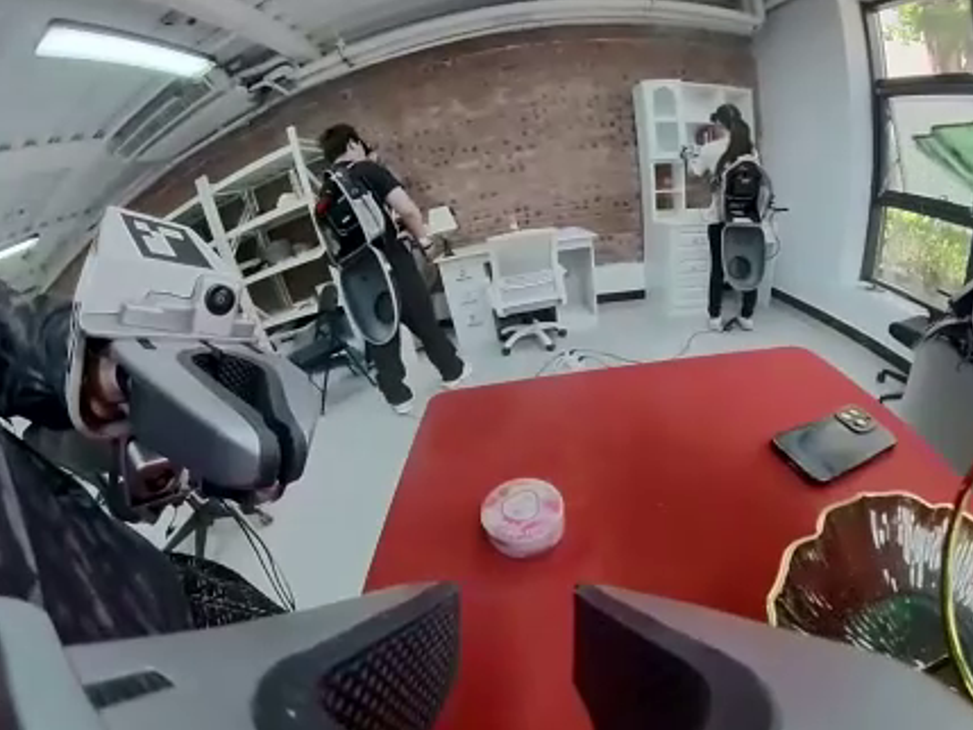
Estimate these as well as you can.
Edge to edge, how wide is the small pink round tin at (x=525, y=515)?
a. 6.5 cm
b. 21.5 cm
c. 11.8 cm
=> a.
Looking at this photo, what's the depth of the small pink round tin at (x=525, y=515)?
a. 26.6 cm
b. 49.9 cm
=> a.
